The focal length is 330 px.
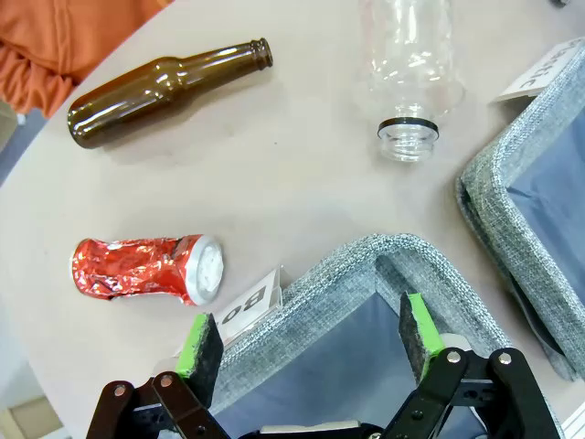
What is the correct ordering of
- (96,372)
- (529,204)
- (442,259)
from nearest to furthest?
(442,259)
(529,204)
(96,372)

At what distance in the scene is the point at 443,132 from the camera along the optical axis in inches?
9.58

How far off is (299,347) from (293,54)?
0.814 ft

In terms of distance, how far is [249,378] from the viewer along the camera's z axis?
241 mm

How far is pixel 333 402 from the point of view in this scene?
232 mm

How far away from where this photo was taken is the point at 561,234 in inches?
8.36

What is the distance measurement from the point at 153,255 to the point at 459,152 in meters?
0.252

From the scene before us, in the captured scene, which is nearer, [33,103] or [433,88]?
[433,88]

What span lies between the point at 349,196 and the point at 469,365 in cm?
17.4

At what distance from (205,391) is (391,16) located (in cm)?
32.5

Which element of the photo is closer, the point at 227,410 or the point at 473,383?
the point at 473,383

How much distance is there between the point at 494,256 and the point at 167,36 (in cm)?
37.4

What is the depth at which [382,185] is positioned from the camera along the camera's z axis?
0.811 ft

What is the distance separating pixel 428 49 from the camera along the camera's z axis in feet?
0.827

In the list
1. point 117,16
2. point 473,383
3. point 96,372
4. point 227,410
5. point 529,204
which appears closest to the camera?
point 473,383

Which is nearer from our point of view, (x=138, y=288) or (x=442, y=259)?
(x=442, y=259)

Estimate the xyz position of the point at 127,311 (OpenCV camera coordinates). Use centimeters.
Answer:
(-15.2, 8.0, 27.3)

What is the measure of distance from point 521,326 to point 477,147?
15.2 cm

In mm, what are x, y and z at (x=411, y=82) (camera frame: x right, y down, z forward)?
(101, -120, 252)

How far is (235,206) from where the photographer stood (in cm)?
26.5

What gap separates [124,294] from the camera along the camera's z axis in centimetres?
23.2

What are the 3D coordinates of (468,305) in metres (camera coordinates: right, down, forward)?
(0.094, 0.044, 0.157)

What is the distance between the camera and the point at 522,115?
158 mm
